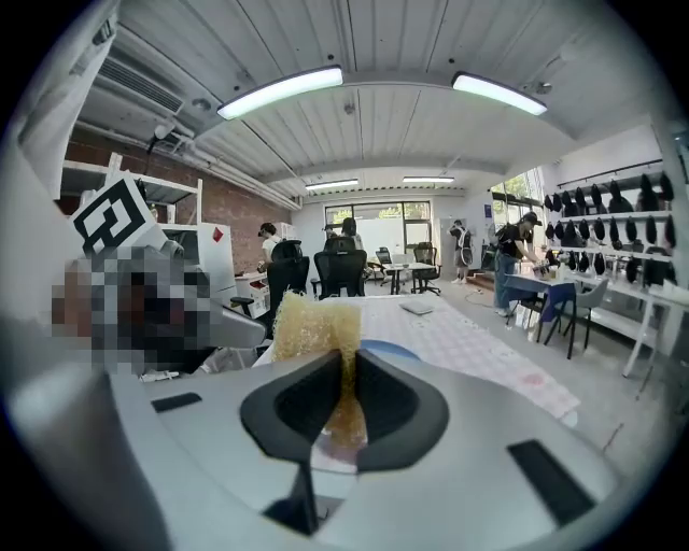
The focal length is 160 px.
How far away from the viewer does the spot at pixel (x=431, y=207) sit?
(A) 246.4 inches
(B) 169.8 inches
B
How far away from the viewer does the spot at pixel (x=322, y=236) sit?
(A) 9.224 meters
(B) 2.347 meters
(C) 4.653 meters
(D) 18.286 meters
C
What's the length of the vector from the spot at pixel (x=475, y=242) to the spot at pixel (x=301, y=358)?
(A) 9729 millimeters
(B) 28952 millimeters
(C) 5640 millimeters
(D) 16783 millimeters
C
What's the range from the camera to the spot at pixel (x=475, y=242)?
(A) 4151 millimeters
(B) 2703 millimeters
A
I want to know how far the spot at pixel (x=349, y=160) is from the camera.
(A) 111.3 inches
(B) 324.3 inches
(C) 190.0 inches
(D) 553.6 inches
A
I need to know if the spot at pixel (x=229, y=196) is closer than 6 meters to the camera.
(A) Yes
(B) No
A
